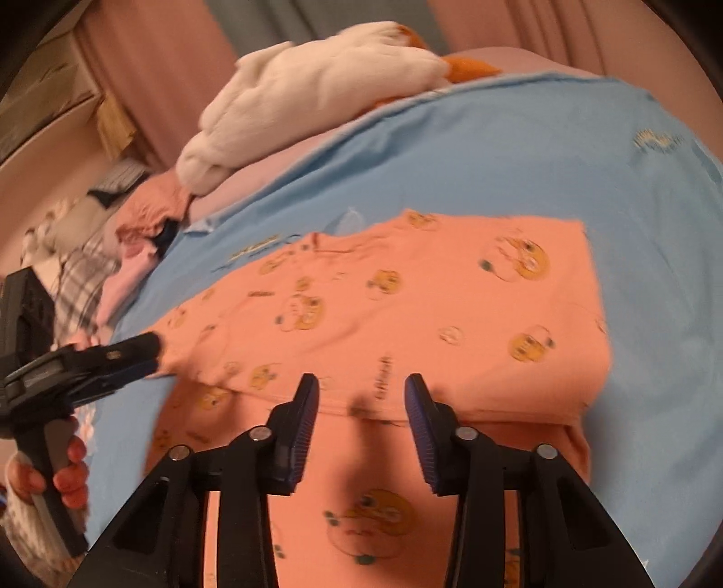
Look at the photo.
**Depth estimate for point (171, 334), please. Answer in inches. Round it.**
13 in

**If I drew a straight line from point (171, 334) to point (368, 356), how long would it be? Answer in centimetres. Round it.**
30 cm

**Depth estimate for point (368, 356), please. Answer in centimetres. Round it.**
17 cm

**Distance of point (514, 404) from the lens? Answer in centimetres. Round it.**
11 cm

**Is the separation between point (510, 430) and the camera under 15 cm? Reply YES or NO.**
YES

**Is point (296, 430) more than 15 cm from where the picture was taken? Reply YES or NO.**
NO

